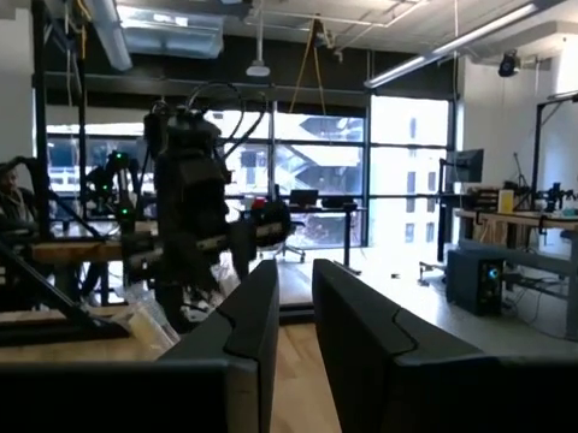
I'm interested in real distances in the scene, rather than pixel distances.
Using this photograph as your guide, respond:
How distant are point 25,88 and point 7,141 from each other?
485 millimetres

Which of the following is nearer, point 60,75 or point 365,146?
point 60,75

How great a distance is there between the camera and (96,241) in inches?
64.40

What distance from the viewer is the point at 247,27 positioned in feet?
13.832

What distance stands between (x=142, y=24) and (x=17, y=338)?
3.628m

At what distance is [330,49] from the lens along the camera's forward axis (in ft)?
15.567

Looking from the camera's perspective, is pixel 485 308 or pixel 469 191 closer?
pixel 485 308

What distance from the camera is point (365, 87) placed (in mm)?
4900

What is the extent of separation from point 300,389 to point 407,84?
16.807 feet

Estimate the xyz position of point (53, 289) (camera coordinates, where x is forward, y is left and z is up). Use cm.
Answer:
(64.4, 40.3, -12.5)

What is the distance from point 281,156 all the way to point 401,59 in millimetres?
1977

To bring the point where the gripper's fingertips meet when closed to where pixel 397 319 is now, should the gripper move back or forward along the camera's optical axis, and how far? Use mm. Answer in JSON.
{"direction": "back", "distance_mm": 37}

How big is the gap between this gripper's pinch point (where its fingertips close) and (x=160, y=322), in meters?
0.270

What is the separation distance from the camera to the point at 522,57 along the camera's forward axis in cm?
508.9

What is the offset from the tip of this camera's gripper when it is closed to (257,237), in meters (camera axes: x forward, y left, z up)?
(0.312, 0.039, -0.005)

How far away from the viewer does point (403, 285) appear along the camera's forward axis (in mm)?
3921

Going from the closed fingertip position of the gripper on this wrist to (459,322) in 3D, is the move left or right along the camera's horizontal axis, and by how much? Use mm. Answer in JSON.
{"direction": "right", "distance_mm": 1257}

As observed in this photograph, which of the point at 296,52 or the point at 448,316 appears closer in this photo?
the point at 448,316

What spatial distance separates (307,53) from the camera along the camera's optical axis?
4.475 metres

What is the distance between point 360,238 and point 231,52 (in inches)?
108.44

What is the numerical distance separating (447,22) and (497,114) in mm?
1550

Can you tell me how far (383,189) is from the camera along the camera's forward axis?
200.95 inches

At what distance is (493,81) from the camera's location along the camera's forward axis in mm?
5087

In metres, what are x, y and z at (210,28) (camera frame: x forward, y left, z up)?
(3.654, 0.753, 1.793)

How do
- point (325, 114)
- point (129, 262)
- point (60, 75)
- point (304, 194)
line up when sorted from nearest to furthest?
point (129, 262) → point (60, 75) → point (304, 194) → point (325, 114)

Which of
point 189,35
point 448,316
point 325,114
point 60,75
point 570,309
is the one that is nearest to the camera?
point 570,309

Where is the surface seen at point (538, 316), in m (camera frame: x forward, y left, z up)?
(3.034, -1.862, -0.751)
